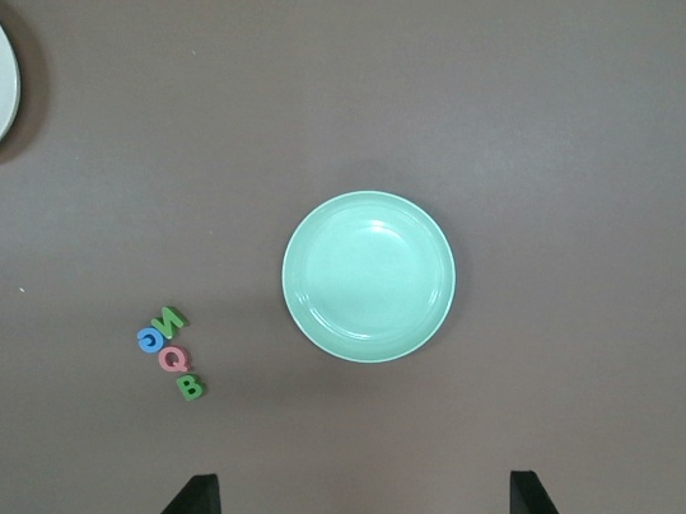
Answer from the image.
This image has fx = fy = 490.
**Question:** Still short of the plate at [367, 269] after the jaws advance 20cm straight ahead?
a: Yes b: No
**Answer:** a

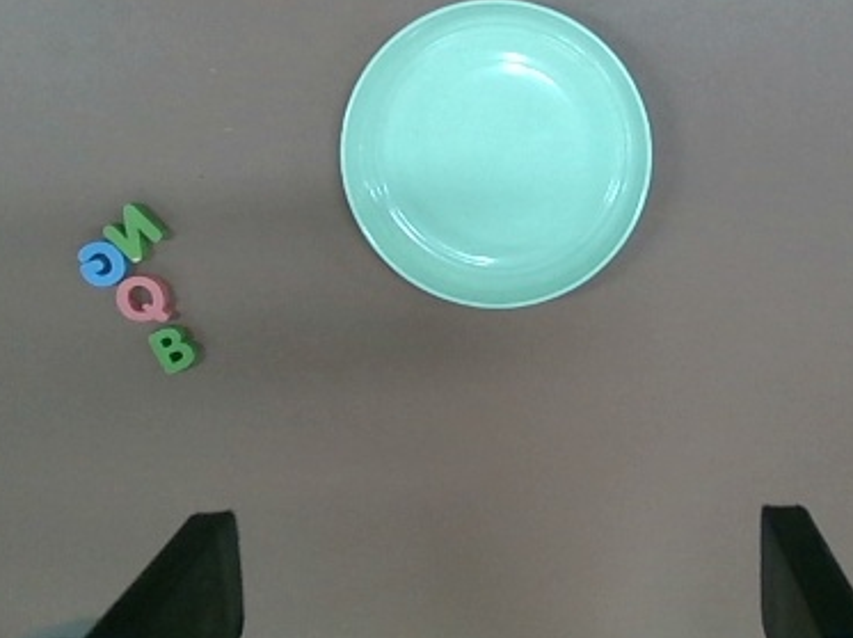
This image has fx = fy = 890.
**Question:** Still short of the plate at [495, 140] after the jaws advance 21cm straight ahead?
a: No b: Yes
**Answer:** b

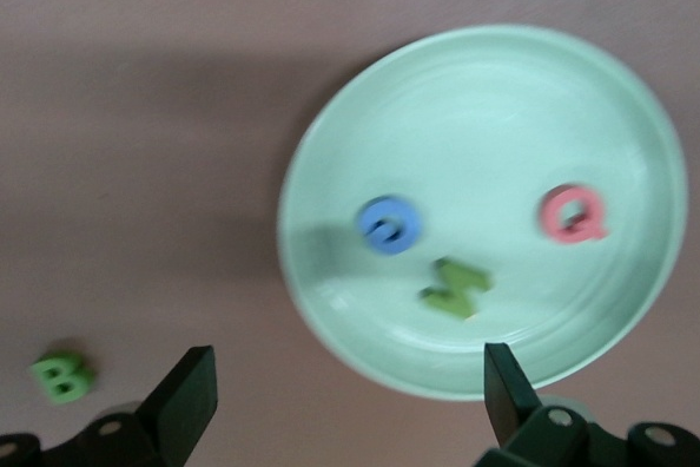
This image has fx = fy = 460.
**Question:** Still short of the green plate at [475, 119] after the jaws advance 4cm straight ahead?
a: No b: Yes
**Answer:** b

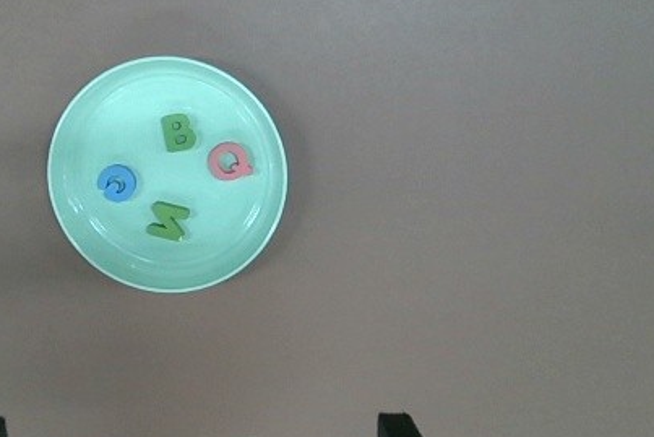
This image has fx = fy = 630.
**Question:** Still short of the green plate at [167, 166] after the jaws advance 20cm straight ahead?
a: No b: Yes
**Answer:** b

